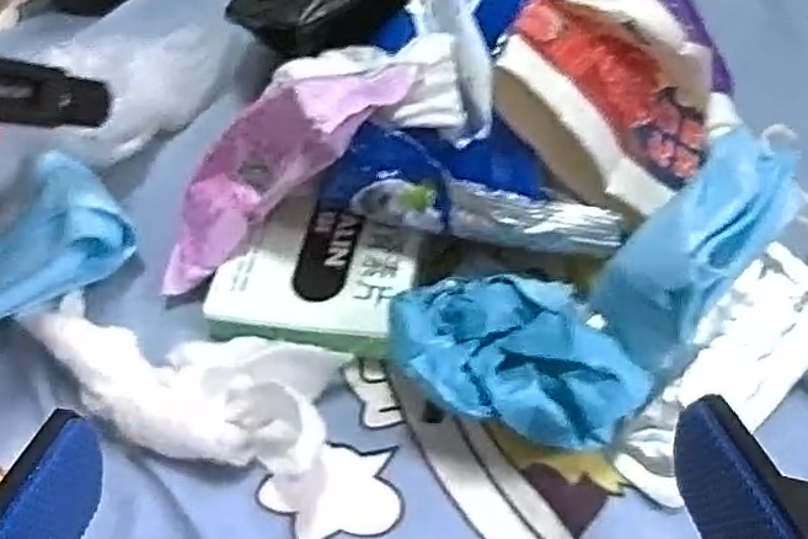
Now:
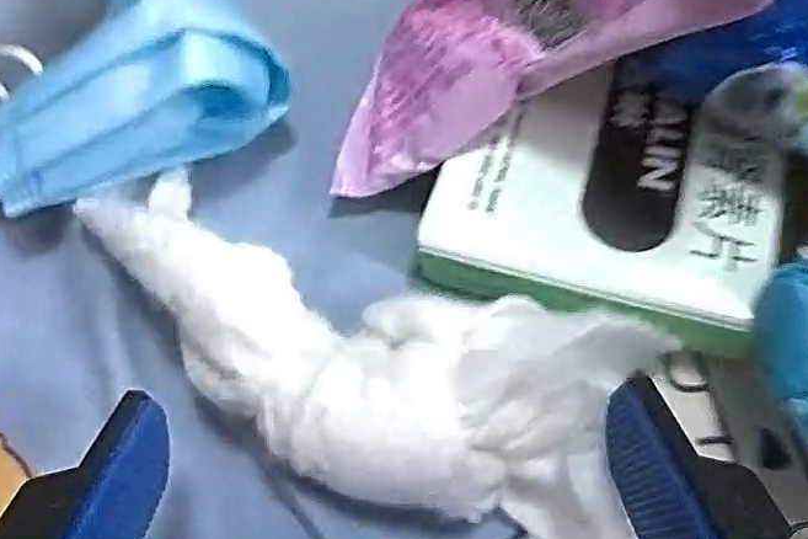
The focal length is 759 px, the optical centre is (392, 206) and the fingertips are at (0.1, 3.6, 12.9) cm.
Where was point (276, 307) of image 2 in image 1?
[124, 358]
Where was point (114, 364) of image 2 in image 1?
[45, 403]
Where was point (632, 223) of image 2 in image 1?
[321, 286]
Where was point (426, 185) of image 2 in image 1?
[209, 281]
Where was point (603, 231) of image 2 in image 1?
[304, 293]
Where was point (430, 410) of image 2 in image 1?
[197, 396]
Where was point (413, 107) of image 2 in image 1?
[199, 239]
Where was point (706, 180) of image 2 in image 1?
[366, 255]
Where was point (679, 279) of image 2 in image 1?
[349, 314]
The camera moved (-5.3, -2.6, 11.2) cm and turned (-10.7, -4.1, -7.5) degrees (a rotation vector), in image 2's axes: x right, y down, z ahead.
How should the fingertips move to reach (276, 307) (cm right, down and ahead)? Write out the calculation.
Match in image 1: (124, 358)
Lens distortion: too large to triangulate
Depth by eye ≈ 13.7 cm
Right of the camera = (x − centre x) × depth ÷ focal length = (276 − 392) × 13.7 ÷ 759 = -2.1 cm
Down from the camera = (y − centre y) × depth ÷ focal length = (307 − 206) × 13.7 ÷ 759 = 1.8 cm
Offset = (right, down, depth) − fingertips = (-2.1, 1.8, 13.7) − (0.1, 3.6, 12.9) = (-2.2, -1.8, 0.8) cm
Between the fingers? maybe
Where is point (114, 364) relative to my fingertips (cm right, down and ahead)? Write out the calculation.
Match in image 1: (45, 403)
Lens distortion: too large to triangulate
Depth by eye ≈ 15.5 cm
Right of the camera ≈ -6.0 cm
Down from the camera ≈ 3.4 cm
Offset = (right, down, depth) − fingertips = (-6.0, 3.4, 15.5) − (0.1, 3.6, 12.9) = (-6.1, -0.2, 2.6) cm
Between the fingers? no
